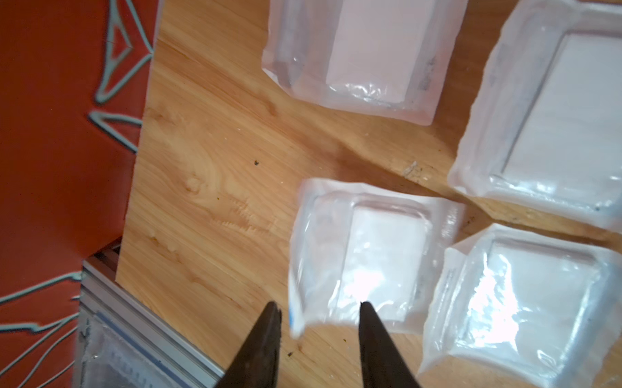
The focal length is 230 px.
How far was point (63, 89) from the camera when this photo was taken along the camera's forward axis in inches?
7.74

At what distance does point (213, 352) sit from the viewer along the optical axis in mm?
257

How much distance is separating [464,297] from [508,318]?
1.19 inches

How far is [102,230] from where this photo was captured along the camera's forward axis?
29.8 cm

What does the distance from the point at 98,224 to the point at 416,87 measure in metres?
0.367

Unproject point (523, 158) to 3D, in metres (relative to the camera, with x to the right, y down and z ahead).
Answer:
(0.118, -0.019, 0.123)

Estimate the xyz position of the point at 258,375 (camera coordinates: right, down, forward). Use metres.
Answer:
(-0.015, 0.050, 0.070)

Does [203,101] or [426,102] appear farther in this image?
[203,101]

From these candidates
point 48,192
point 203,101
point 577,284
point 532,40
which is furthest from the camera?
point 48,192

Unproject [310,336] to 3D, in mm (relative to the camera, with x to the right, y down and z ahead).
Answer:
(0, 117, 209)

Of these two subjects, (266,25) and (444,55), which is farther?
(266,25)

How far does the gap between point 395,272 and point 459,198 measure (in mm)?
62

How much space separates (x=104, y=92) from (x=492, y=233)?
1.121ft

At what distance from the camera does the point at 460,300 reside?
0.147 metres

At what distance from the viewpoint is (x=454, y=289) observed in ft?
0.469

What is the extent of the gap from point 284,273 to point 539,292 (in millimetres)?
174

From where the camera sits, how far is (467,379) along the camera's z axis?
17.2cm

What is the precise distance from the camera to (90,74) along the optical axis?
20.7cm

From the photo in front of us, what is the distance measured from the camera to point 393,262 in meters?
0.157

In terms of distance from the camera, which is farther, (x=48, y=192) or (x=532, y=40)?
(x=48, y=192)

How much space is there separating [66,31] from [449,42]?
27.6 cm

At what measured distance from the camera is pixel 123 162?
0.909 feet

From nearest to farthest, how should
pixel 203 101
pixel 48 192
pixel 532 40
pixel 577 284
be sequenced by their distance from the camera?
pixel 532 40 < pixel 577 284 < pixel 203 101 < pixel 48 192
